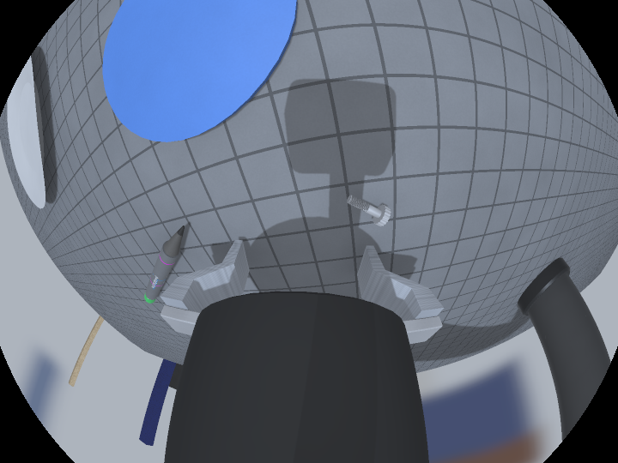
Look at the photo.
> The marker at column 164, row 265 closer than 8 cm to the lens?
A. No
B. Yes
A
> Say the depth of the bolt at column 378, row 213.
A. 8.6 cm
B. 29.0 cm
C. 15.8 cm
D. 53.1 cm
A
> I want the depth gap: how far behind the spot at column 182, row 153 is the spot at column 157, row 227?
A. 4.4 cm
B. 2.8 cm
B
> whether the spot at column 374, row 265 is farther from the viewer than the coaster at column 192, row 63
A. Yes
B. No
A
> Compute the depth of the spot at column 187, row 201 in camera coordinates.
A. 4.5 cm
B. 9.5 cm
B
> Is it the case that the spot at column 278, row 177 is closer to the camera than the spot at column 187, row 232?
A. No
B. Yes
B
> How far from the camera would you say the spot at column 184, row 249 is?
A. 11.7 cm
B. 25.6 cm
C. 17.3 cm
D. 7.9 cm
A
